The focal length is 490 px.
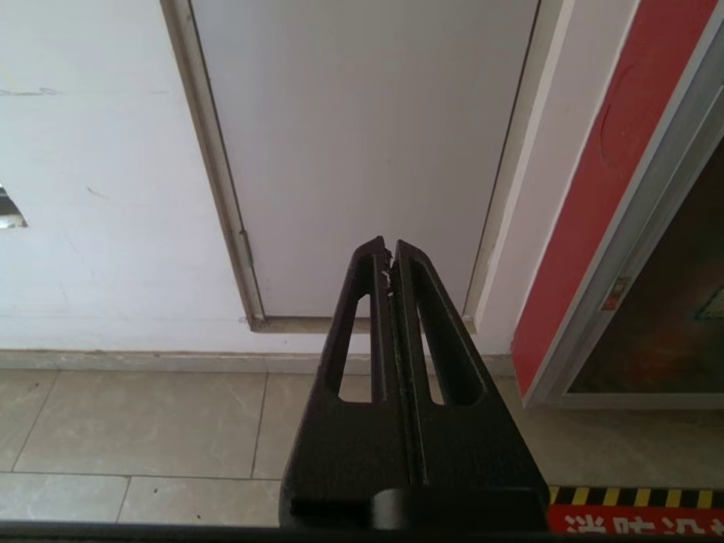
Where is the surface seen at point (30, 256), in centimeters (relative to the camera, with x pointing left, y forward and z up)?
(70.3, 101.2, 3.1)

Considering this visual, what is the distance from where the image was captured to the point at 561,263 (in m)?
0.890

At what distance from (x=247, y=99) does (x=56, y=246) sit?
53.9 centimetres

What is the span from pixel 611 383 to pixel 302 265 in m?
0.688

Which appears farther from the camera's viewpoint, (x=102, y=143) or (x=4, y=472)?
(x=4, y=472)

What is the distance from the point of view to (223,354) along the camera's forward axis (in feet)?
4.088

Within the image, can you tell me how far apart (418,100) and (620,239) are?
373mm

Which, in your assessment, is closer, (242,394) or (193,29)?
(193,29)

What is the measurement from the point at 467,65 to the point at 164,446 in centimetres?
105.8

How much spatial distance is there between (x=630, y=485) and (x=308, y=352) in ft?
2.647

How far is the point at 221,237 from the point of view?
0.965 meters

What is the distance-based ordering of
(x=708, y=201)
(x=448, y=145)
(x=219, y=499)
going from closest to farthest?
(x=708, y=201) → (x=448, y=145) → (x=219, y=499)

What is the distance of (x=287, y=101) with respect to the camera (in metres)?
0.793

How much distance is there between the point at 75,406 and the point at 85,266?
432 mm

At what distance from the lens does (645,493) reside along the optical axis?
1.088m

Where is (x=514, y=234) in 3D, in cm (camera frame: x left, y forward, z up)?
(-29.8, 95.2, 7.1)

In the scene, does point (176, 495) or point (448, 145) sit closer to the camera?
point (448, 145)

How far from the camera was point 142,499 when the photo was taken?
1081 millimetres

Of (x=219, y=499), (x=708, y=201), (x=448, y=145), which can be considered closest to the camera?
(x=708, y=201)

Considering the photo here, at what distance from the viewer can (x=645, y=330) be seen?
880 mm

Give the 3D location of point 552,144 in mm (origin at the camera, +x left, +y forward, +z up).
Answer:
(-315, 811, 209)

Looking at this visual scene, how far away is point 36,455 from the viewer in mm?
1150

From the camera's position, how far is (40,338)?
1.217 metres
